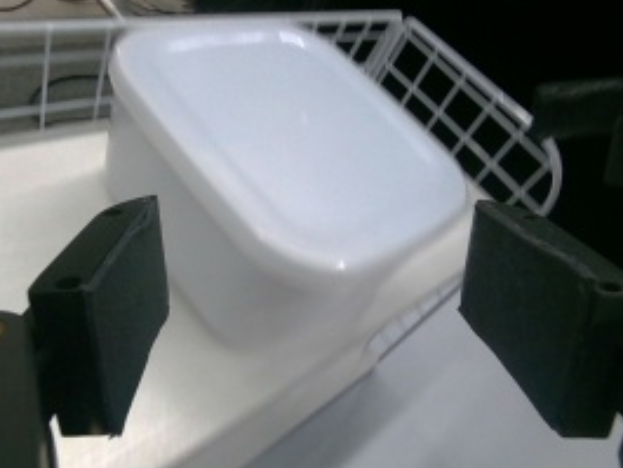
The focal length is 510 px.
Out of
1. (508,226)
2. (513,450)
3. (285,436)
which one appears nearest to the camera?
(508,226)

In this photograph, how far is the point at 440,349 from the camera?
0.53 m

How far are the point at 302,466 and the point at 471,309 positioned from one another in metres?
0.32

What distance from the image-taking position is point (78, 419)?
0.08m

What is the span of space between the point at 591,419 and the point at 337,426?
35.8cm

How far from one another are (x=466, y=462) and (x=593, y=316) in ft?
1.40

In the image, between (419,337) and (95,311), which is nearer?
(95,311)

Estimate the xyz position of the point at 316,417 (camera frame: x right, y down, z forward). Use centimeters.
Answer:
(0.3, 15.0, 41.4)

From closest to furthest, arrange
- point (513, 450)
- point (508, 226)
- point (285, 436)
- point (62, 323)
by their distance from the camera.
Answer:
point (62, 323), point (508, 226), point (285, 436), point (513, 450)

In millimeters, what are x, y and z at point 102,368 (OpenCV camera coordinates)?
(-32, 21, 77)

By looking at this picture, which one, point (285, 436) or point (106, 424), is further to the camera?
point (285, 436)

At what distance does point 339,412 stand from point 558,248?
37.1 cm

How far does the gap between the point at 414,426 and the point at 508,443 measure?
0.10m

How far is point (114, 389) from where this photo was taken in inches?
3.16

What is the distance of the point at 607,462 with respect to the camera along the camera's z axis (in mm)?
519

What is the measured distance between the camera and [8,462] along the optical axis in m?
0.05

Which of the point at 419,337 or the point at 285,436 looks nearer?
the point at 285,436

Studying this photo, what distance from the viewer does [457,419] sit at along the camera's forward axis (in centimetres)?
47.6

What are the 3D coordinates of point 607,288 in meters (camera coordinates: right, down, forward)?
(0.044, 0.008, 0.079)

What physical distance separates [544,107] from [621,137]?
0.06m

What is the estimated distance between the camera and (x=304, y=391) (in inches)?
16.08

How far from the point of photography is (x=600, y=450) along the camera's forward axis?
52.6 centimetres

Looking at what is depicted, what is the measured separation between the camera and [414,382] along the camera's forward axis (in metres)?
0.48
